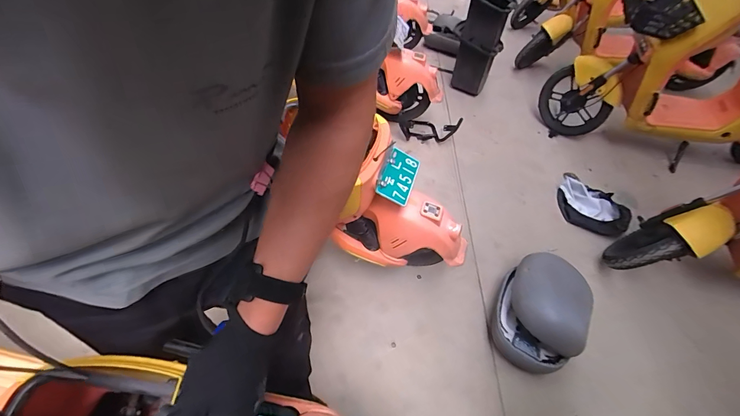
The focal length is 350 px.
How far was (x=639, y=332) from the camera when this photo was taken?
125.5 cm

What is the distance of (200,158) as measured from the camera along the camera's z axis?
0.254 meters

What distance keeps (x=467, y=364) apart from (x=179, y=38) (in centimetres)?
121.0

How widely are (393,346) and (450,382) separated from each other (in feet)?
0.685

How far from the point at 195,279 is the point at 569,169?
1.878 metres

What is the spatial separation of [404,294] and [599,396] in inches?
25.48

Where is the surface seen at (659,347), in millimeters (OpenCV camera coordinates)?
(1024, 493, 1232)

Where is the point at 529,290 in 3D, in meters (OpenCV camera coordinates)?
(0.518, 0.267, 1.128)

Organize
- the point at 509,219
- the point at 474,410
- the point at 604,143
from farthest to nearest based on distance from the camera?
the point at 604,143 > the point at 509,219 > the point at 474,410

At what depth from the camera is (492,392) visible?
1.081m

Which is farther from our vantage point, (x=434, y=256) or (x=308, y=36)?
(x=434, y=256)

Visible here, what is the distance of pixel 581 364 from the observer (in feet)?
3.480

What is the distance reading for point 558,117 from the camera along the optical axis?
6.775 feet

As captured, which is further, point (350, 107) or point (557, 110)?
point (557, 110)

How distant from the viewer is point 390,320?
1.231 m

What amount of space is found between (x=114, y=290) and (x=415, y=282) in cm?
110.2

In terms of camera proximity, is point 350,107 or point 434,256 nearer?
point 350,107

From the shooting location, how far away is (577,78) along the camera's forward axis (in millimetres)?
1954

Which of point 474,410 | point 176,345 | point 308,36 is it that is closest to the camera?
point 308,36

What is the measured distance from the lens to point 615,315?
4.184 feet

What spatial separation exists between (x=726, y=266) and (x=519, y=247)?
0.662m

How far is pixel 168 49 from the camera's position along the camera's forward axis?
6.56 inches

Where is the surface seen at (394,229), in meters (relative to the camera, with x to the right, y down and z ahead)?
(0.075, 0.066, 1.067)
